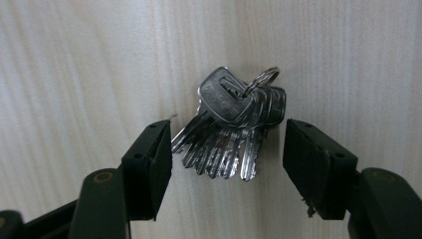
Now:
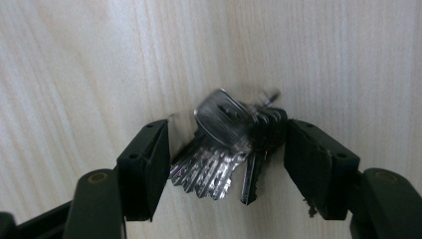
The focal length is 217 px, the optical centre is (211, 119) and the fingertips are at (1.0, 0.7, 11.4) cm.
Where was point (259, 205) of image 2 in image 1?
[257, 184]
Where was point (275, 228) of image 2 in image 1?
[271, 209]
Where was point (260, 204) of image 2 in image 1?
[258, 183]
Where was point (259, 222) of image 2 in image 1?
[256, 202]
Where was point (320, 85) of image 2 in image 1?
[322, 69]
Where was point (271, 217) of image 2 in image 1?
[268, 198]
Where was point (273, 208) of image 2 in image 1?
[270, 189]
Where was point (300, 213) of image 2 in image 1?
[296, 196]
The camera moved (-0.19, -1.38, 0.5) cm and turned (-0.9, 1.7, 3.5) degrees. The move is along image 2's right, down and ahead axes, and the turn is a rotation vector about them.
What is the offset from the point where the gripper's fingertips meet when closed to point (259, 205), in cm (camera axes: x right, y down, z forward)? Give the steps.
In image 1: (257, 184)
Lens distortion: small
Without the rotation = (257, 184) rotated by (0.9, -1.7, -3.5) degrees = (254, 177)
Parallax in y = 177 - 205 = -28 px
Pixels from centre = 177 - 119 = 58 px
Depth = (focal length * move down - pixels from centre * move ahead) / parallax = (217 * (-1.38) - 58 * 0.5) / (-28) = (-299.46 - 29) / (-28) = -328.46 / (-28) = 11.7 cm
Right of the camera = (x - centre x) * depth / focal length = (259 - 211) * 11.7 / 217 = 2.6 cm
Down from the camera = (y - centre y) * depth / focal length = (205 - 119) * 11.7 / 217 = 4.6 cm
From the fingertips = (right, down, depth) - fingertips = (2.6, 4.6, 11.7) - (1.0, 0.7, 11.4) = (1.6, 3.9, 0.3) cm
Between the fingers? no
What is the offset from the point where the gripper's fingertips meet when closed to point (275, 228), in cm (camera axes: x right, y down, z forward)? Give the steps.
In image 1: (271, 209)
Lens distortion: small
Without the rotation = (271, 209) rotated by (0.9, -1.7, -3.5) degrees = (269, 201)
Parallax in y = 201 - 228 = -27 px
Pixels from centre = 201 - 119 = 82 px
Depth = (focal length * move down - pixels from centre * move ahead) / parallax = (217 * (-1.38) - 82 * 0.5) / (-27) = (-299.46 - 41) / (-27) = -340.46 / (-27) = 12.6 cm
Right of the camera = (x - centre x) * depth / focal length = (275 - 211) * 12.6 / 217 = 3.7 cm
Down from the camera = (y - centre y) * depth / focal length = (228 - 119) * 12.6 / 217 = 6.3 cm
From the fingertips = (right, down, depth) - fingertips = (3.7, 6.3, 12.6) - (1.0, 0.7, 11.4) = (2.7, 5.6, 1.2) cm
Between the fingers? no
